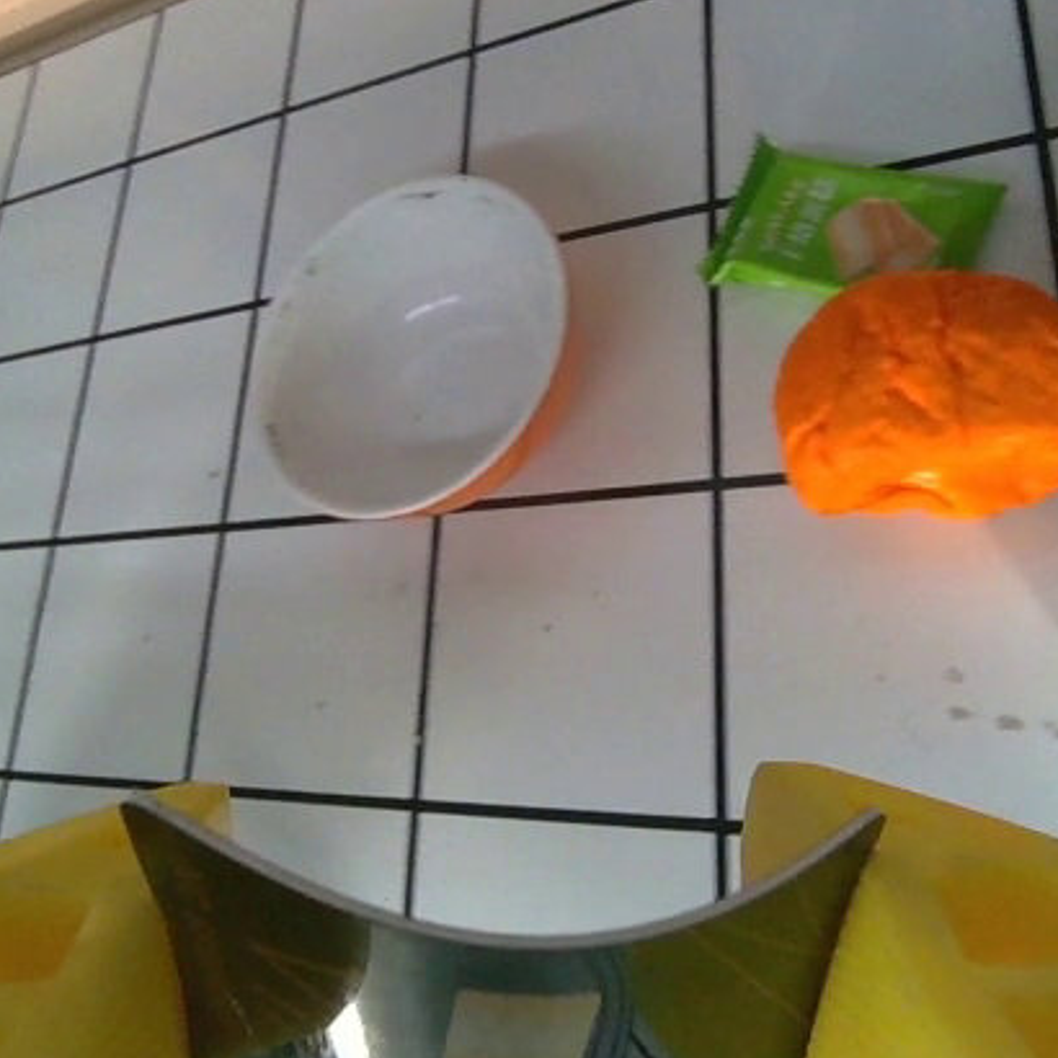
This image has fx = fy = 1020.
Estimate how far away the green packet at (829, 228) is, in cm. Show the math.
True size ≈ 7.4 cm
Edge pixels: (731, 210), (977, 256)
Size in the image = sqrt((977 - 731)^2 + (256 - 210)^2) = 250 px
Distance from the camera = focal length * true size / size in the image = 1020 * 7.4 / 250 = 30.2 cm
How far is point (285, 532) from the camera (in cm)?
39.1
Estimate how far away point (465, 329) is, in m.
0.357
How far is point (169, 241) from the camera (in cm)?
48.2
